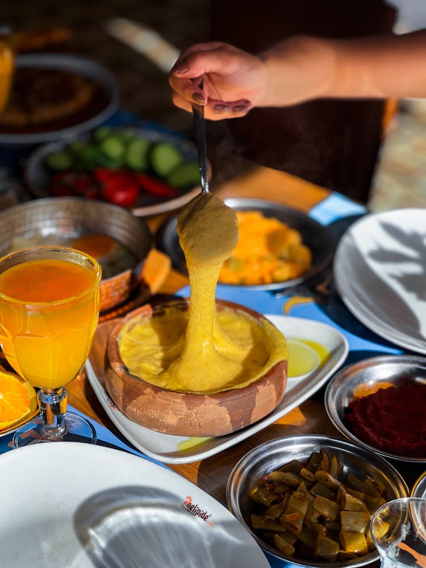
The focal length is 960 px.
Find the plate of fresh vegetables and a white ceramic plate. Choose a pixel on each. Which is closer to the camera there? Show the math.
Plate of fresh vegetables: at (117, 168), depth ≈ 122.0 cm
White ceramic plate: at (290, 400), depth ≈ 83.7 cm
Compare the depths: 83.7 < 122.0
Answer: white ceramic plate
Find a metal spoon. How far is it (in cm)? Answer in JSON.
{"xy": [201, 142], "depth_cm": 85.6}
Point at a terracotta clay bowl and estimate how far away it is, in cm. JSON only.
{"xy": [191, 404], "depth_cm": 77.8}
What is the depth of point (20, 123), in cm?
129.0
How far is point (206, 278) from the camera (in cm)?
79.7
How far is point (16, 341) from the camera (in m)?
0.755
